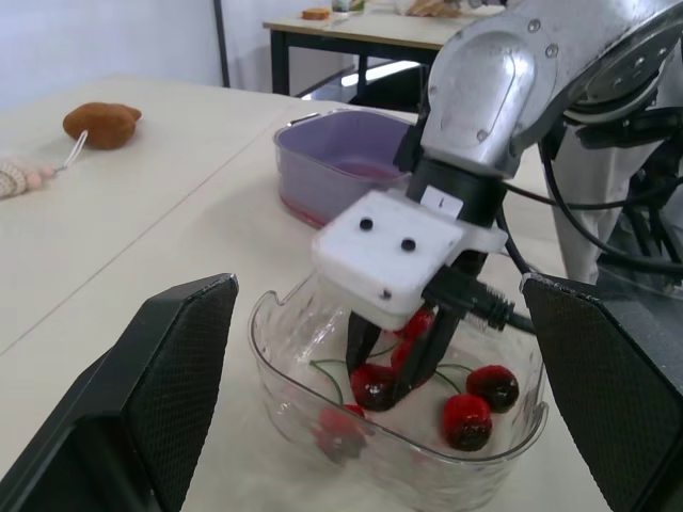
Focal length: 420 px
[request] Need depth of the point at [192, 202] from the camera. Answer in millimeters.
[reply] about 435 mm
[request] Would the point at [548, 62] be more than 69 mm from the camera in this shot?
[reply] yes
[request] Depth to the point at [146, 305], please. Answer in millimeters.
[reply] about 75 mm
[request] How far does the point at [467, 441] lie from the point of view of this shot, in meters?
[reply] about 0.226 m
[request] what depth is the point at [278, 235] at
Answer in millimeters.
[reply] about 386 mm
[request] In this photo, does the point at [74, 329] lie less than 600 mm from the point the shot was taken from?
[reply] yes
